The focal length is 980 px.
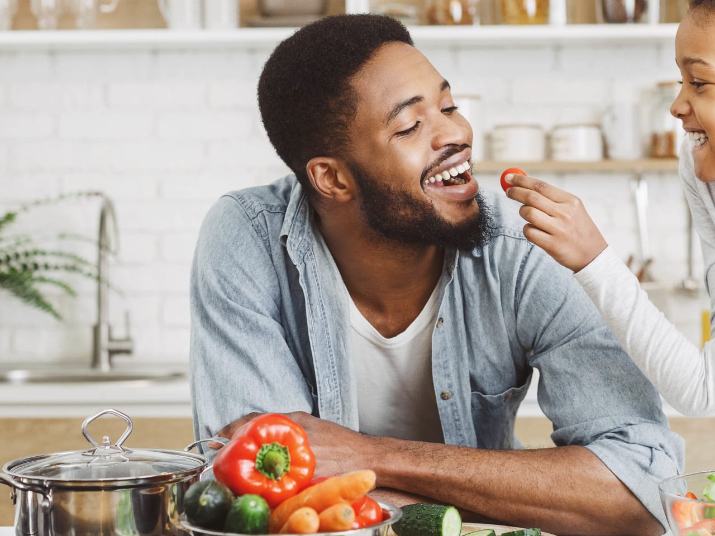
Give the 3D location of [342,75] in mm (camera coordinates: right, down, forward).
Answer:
(-24, -324, 1660)

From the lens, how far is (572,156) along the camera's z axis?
297cm

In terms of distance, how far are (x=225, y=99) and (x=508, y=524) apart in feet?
7.11

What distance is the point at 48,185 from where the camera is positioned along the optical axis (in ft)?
10.9

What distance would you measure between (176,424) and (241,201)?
110cm

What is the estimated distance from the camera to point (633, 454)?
1436mm

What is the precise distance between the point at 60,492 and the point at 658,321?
0.83 m

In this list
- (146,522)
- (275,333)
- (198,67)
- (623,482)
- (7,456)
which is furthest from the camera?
(198,67)

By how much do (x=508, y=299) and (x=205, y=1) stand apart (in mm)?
1700

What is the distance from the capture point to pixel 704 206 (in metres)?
1.60

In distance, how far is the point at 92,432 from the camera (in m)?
2.74

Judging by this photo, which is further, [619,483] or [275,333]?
[275,333]

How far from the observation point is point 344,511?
3.14ft

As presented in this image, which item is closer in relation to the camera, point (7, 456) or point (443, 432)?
point (443, 432)

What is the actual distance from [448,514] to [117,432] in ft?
6.17

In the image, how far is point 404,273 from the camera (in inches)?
68.2

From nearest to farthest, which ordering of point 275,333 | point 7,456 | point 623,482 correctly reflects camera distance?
point 623,482 → point 275,333 → point 7,456

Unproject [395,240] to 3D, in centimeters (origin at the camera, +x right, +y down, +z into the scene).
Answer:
(7, -5, 168)

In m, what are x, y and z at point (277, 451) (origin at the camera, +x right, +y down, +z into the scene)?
(-0.08, 0.19, 1.03)

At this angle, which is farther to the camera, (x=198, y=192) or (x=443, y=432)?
(x=198, y=192)

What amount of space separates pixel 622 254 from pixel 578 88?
0.56 meters

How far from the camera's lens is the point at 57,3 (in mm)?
3045

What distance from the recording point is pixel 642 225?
309 centimetres
